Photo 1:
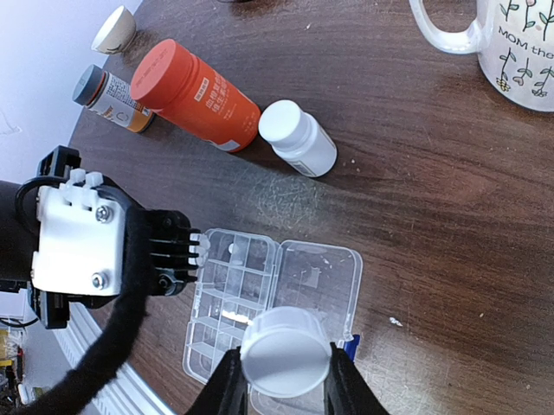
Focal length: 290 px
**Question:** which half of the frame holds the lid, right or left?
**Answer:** left

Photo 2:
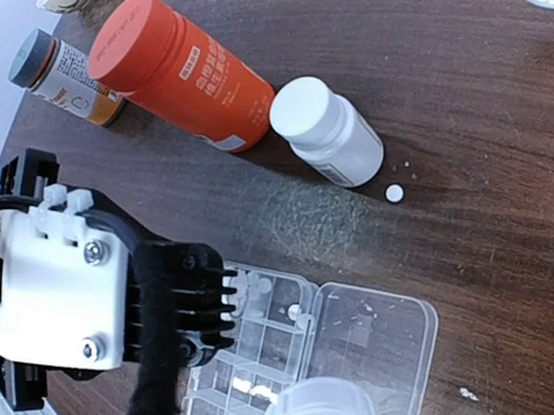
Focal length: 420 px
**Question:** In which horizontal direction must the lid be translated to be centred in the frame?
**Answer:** right

